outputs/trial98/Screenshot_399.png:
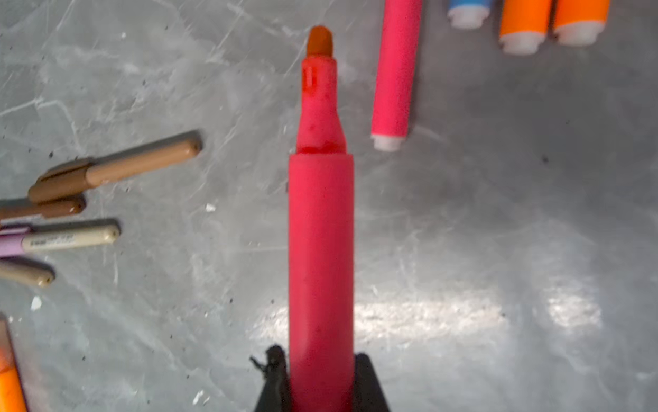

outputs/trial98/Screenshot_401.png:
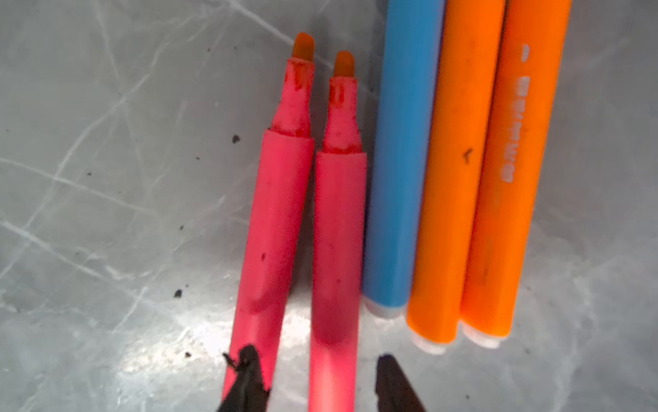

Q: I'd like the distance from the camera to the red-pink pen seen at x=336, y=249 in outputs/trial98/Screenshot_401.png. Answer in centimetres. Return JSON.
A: {"estimate_cm": 10.4}
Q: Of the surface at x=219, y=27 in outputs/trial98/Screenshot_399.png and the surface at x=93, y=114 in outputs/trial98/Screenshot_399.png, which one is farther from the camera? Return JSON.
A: {"estimate": "surface at x=93, y=114 in outputs/trial98/Screenshot_399.png"}
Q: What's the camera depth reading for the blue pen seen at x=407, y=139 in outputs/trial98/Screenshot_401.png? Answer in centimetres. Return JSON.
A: {"estimate_cm": 9.9}
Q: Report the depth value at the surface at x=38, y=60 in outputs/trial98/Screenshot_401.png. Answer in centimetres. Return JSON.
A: {"estimate_cm": 10.0}
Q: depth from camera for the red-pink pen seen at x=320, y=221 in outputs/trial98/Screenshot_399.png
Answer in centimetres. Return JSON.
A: {"estimate_cm": 7.5}
